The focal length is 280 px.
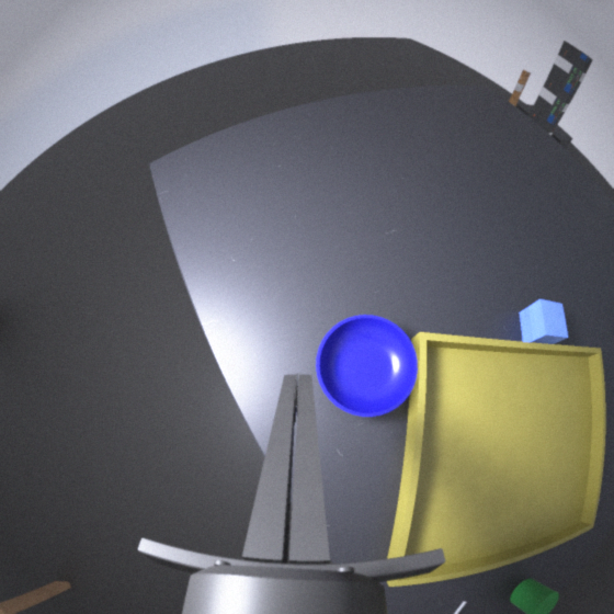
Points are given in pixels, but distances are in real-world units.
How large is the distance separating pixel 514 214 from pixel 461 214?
0.383ft

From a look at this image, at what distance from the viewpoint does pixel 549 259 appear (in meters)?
0.318

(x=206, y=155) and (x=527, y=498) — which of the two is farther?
(x=206, y=155)

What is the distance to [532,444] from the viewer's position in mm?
223

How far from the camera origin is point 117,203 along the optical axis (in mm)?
1640

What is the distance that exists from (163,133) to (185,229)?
246.0 cm

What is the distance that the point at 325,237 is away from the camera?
0.328 m

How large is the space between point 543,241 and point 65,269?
92.82 inches

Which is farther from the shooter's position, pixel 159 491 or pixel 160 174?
pixel 159 491

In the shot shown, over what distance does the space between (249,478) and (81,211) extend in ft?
7.381

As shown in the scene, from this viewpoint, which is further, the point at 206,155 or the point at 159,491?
the point at 159,491

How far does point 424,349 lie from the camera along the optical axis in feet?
0.817

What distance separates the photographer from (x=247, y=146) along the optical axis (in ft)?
1.323

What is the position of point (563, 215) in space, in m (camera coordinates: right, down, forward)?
(0.488, -0.174, 0.357)

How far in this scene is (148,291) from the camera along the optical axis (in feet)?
4.455

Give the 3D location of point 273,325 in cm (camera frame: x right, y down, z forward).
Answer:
(-3.4, 1.9, 28.8)

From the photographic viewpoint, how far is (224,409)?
113.3 cm
